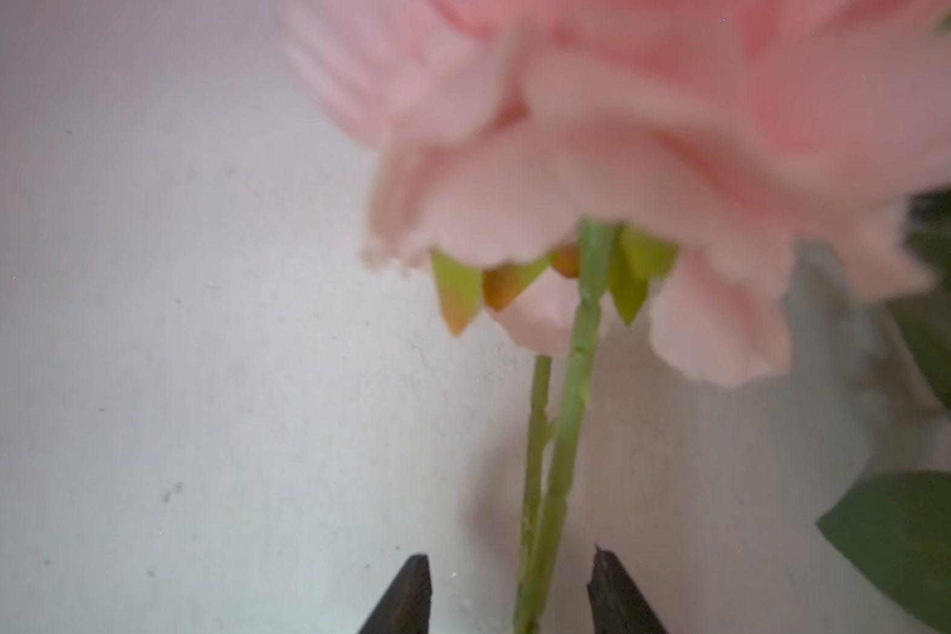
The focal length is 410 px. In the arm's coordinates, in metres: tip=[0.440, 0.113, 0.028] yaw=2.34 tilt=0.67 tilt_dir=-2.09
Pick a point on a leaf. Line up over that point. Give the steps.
Leaf: at (918, 528)
Going straight down, the gripper lands at: (518, 555)
Error right in the picture ≈ 0.088 m
Error up in the picture ≈ 0.011 m
Picture right, in the arm's axes = (cos(yaw), sin(yaw)) = (cos(2.34), sin(2.34)) = (-0.696, 0.718)
Picture up, in the arm's axes = (-sin(yaw), cos(yaw)) = (-0.718, -0.696)
Move = error right × picture right + error up × picture up = 0.088 × (-0.696, 0.718) + 0.011 × (-0.718, -0.696) = (-0.069, 0.056) m
New position = tip + move = (0.440, 0.113) + (-0.069, 0.056) = (0.371, 0.169) m
Distance to move = √((-0.069)² + 0.056²) = 0.089 m
Lined up to begin with (within 0.02 m)? 0.089 ≥ 0.02, so no
